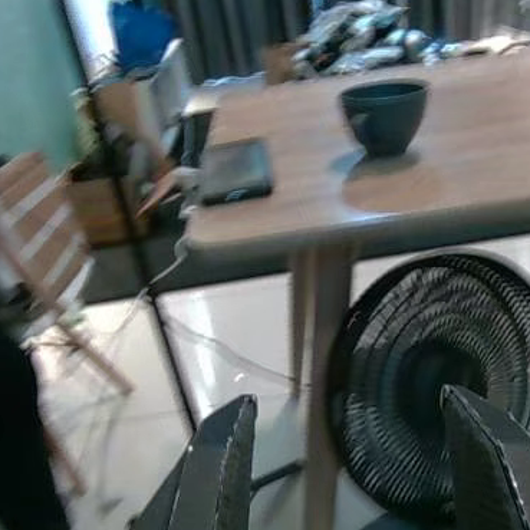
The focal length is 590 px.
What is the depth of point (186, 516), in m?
0.075
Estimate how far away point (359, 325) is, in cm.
61.8
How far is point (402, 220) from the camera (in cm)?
48.5
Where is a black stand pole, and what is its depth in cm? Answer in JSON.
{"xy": [154, 299], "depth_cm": 78.9}
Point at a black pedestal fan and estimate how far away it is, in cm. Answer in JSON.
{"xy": [454, 318], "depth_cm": 64.1}
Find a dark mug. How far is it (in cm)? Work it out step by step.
Location: (384, 112)
Edge pixels: (346, 118), (421, 118)
Span in the image = 421 − 346 = 75 px
Physical span ≈ 7.2 cm
Depth = focal length × physical span ÷ span in the image = 590 × 7.2 ÷ 75 = 56.6 cm
